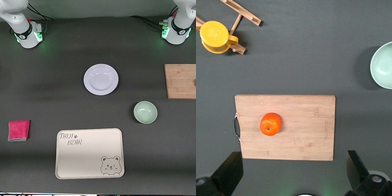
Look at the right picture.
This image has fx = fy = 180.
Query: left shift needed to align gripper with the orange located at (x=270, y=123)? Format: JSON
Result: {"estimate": true}
